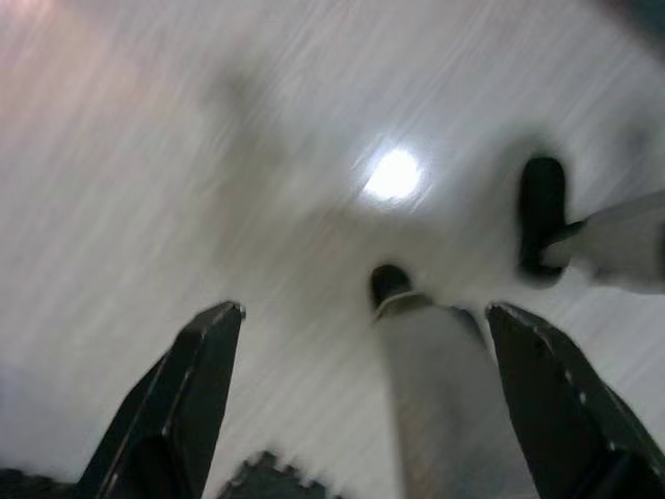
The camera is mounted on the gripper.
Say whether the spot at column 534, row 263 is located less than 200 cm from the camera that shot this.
yes
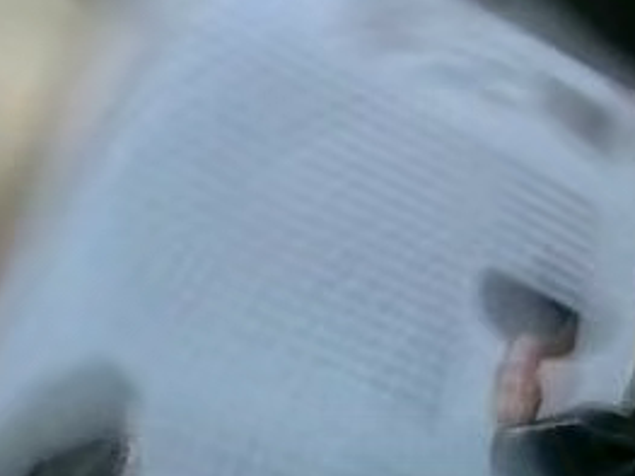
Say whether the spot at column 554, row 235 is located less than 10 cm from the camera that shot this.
no
